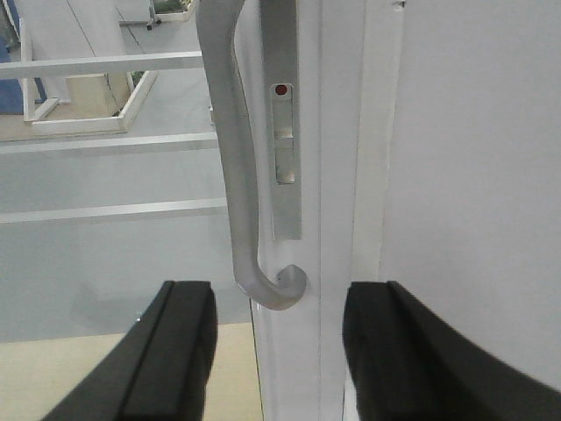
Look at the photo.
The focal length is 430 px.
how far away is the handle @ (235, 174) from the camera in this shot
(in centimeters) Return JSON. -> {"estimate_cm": 32.3}
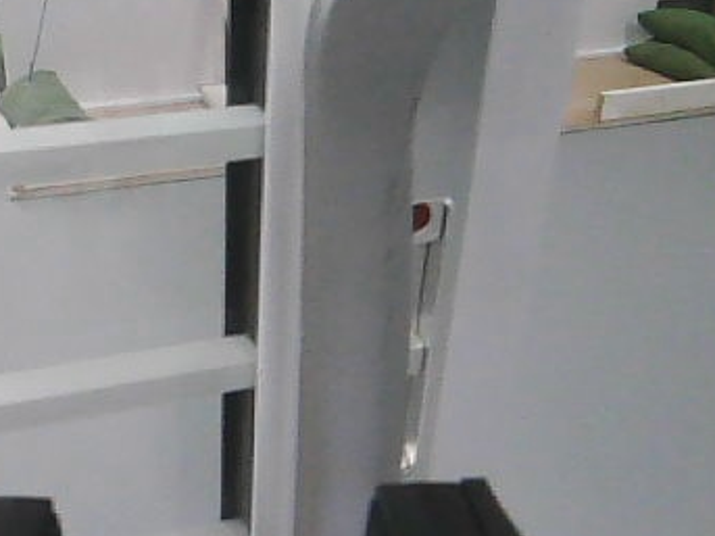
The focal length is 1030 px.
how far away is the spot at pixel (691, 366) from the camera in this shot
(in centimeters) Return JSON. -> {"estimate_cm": 195.3}
